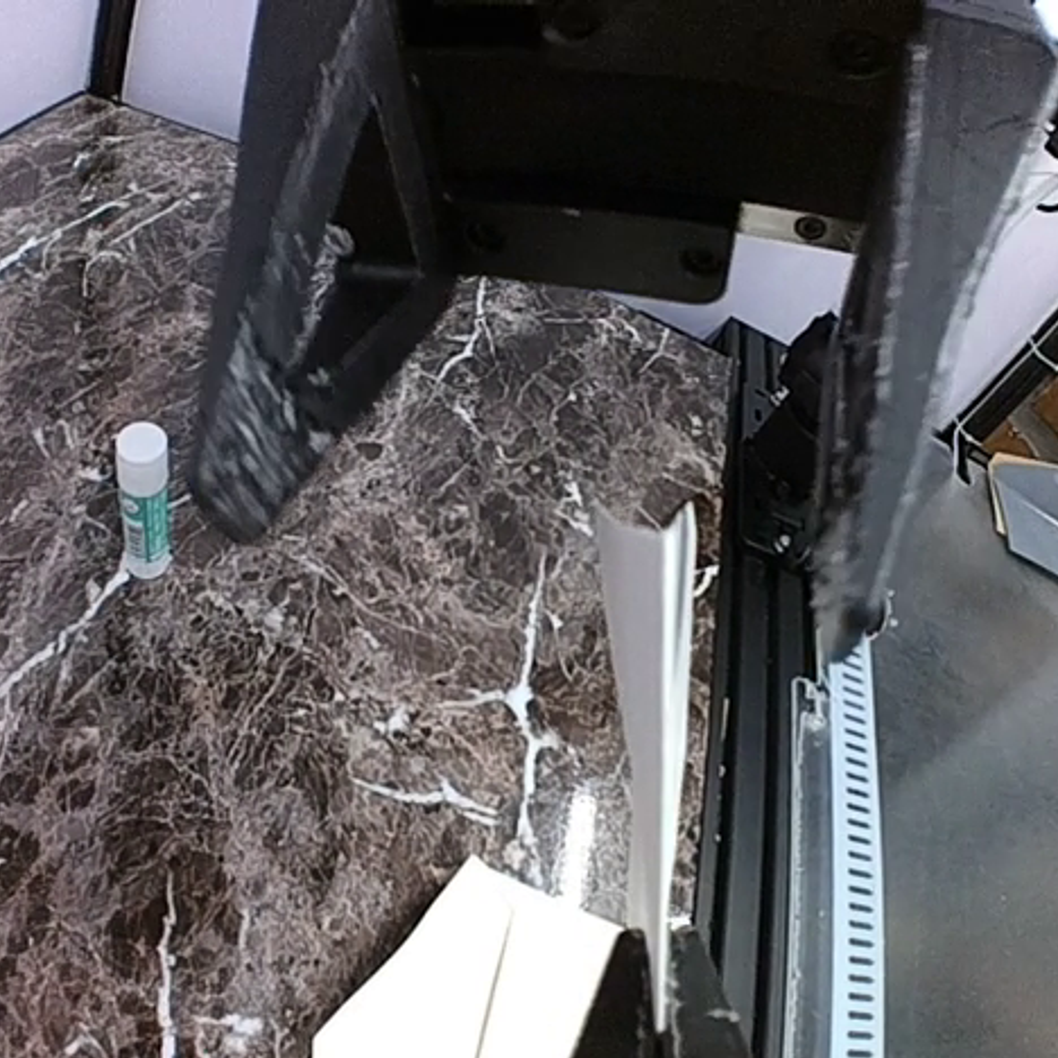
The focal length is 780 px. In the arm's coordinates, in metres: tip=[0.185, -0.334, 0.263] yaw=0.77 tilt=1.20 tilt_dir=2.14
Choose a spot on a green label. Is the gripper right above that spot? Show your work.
Green label: pixel (145, 514)
Going straight down, the gripper lands at: (380, 1048)
Error right in the picture ≈ -0.154 m
Error up in the picture ≈ 0.189 m
Picture right, in the arm's axes = (cos(yaw), sin(yaw)) = (cos(0.77), sin(0.77)) = (0.718, 0.696)
Picture up, in the arm's axes = (-sin(yaw), cos(yaw)) = (-0.696, 0.718)
Move = error right · picture right + error up · picture up = -0.154 · (0.718, 0.696) + 0.189 · (-0.696, 0.718) = (-0.242, 0.029) m
New position = tip + move = (0.185, -0.334) + (-0.242, 0.029) = (-0.057, -0.305) m
Distance to move = √((-0.242)² + 0.029²) = 0.244 m
Lined up (within 0.02 m)? 0.244 ≥ 0.02, so no
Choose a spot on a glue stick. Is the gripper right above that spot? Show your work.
Glue stick: pixel (141, 441)
Going straight down, the gripper lands at: (380, 1048)
Error right in the picture ≈ -0.159 m
Error up in the picture ≈ 0.198 m
Picture right, in the arm's axes = (cos(yaw), sin(yaw)) = (cos(0.77), sin(0.77)) = (0.718, 0.696)
Picture up, in the arm's axes = (-sin(yaw), cos(yaw)) = (-0.696, 0.718)
Move = error right · picture right + error up · picture up = -0.159 · (0.718, 0.696) + 0.198 · (-0.696, 0.718) = (-0.252, 0.032) m
New position = tip + move = (0.185, -0.334) + (-0.252, 0.032) = (-0.067, -0.302) m
Distance to move = √((-0.252)² + 0.032²) = 0.254 m
Lined up (within 0.02 m)? 0.254 ≥ 0.02, so no
